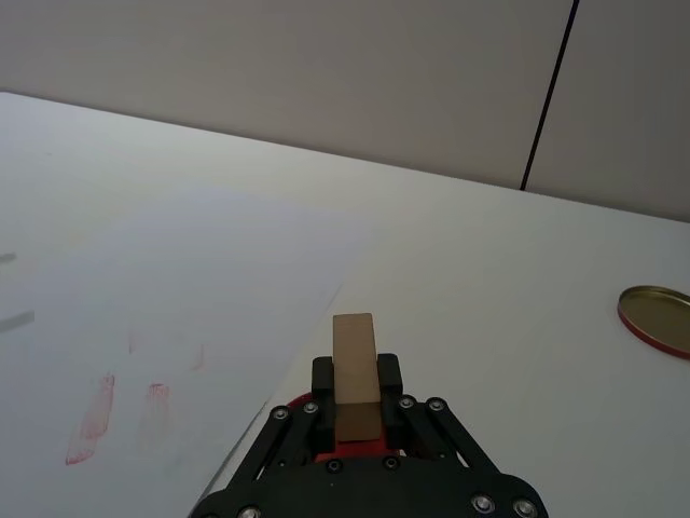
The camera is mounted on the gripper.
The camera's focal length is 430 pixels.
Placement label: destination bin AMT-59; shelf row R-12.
<question>Give an estimate of the distance between the stamp located at (356,372) and the paper located at (183,281). Answer in cm.</question>
<answer>19.2</answer>
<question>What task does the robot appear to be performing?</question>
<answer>Stamping marks onto paper</answer>
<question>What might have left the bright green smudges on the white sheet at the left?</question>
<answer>The smudges on the sheet are red rather than green.</answer>
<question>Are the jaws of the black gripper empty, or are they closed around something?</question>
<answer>The jaws are closed around a light brown rectangular block.</answer>
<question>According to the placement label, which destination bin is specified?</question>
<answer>Bin AMT-59</answer>
<question>Is distance camera to the spot at (512,446) smaller than 12 cm?</question>
<answer>No</answer>
<question>For this photo, is the stamp located at (356,372) or the paper located at (183,281) closer to the camera?</question>
<answer>stamp</answer>
